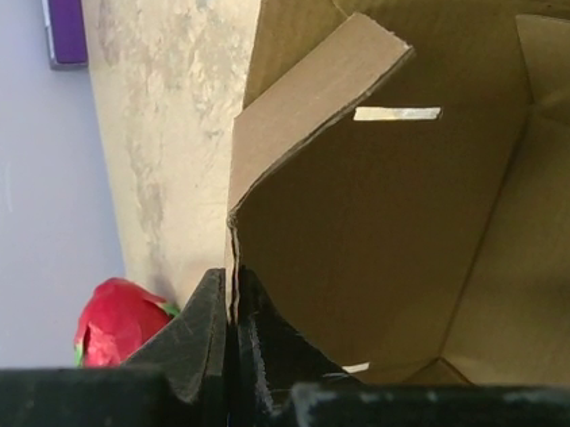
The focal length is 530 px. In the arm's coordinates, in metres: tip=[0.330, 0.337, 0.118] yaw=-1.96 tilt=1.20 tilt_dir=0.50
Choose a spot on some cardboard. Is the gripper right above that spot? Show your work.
Cardboard: at (476, 243)
Where the gripper would land: (450, 243)
Error right in the image ≈ -0.002 m
Error up in the image ≈ -0.003 m
Image right, in the arm's axes = (cos(yaw), sin(yaw)) = (cos(-1.96), sin(-1.96)) = (-0.379, -0.925)
Image up, in the arm's axes = (-sin(yaw), cos(yaw)) = (0.925, -0.379)
Move = error right · image right + error up · image up = -0.002 · (-0.379, -0.925) + (-0.003) · (0.925, -0.379) = (-0.002, 0.003) m
Goal = tip + move = (0.330, 0.337) + (-0.002, 0.003) = (0.328, 0.340) m
Length of the move = √((-0.002)² + 0.003²) = 0.004 m
Lined up (within 0.02 m)? 0.004 < 0.02, so yes
